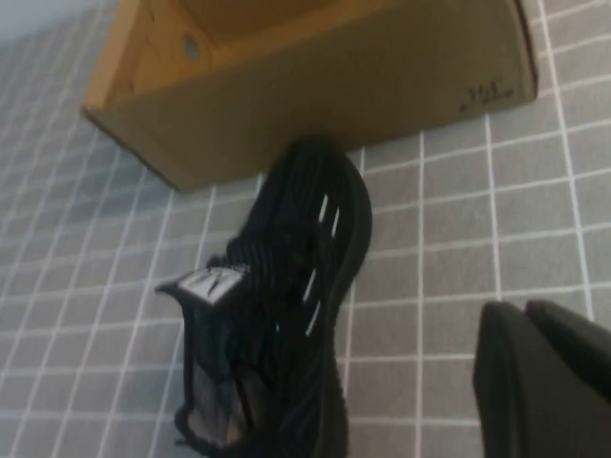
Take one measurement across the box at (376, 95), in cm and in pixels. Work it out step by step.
Actual size ~ 33.8 cm
Edge pixels: (86, 95), (535, 95)
Apparent size = 535 - 86 = 449 px
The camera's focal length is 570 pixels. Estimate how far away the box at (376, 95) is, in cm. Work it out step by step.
Distance = focal length * actual size / apparent size = 570 * 33.8 / 449 = 42.9 cm
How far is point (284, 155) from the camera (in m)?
0.472
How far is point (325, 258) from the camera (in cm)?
40.2
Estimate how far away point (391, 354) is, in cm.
36.4
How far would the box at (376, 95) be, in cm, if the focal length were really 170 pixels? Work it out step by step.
Distance = focal length * actual size / apparent size = 170 * 33.8 / 449 = 12.8 cm
